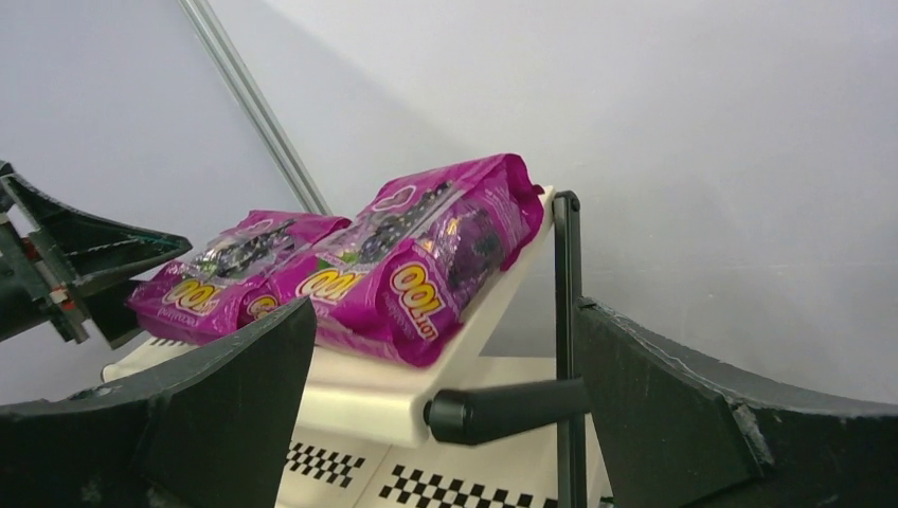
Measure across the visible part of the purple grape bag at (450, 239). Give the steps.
True size ≈ 17.5 cm
Opposite edges: (320, 344), (528, 178)
Size in pixels = √((528 - 320)² + (344 - 178)²) = 266 px
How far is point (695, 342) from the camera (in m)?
0.586
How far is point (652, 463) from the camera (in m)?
0.092
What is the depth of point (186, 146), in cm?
68.4
